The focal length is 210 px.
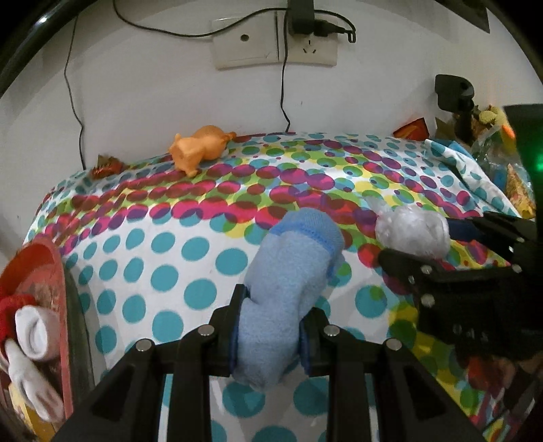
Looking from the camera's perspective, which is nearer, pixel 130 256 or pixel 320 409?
pixel 320 409

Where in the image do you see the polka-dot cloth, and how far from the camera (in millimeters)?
(170,265), 153 millimeters

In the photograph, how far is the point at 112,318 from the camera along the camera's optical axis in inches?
4.76

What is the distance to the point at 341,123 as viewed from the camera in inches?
11.50

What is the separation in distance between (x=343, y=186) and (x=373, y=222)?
0.183 ft

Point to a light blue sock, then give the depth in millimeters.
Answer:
[288, 279], 89 millimeters

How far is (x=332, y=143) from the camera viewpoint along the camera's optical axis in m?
0.276

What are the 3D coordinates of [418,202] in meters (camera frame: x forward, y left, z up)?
(0.186, -0.167, 0.036)

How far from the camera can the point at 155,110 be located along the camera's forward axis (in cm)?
23.9

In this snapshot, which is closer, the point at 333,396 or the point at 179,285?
the point at 333,396

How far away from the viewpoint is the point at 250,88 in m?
0.241

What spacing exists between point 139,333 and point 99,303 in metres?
0.057

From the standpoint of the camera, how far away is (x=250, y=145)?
276 mm

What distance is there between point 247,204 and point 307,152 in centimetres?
12.3

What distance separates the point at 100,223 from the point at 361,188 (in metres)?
0.305

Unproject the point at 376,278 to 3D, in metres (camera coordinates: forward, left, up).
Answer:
(0.135, -0.079, -0.032)

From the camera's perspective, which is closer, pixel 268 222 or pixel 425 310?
pixel 425 310

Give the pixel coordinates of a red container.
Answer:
(44, 272)

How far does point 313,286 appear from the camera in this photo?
0.303ft

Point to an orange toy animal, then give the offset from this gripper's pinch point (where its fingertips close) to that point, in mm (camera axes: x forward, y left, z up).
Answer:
(200,148), offset (89, 78, 135)

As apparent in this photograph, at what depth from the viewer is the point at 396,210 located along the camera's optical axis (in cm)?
14.3
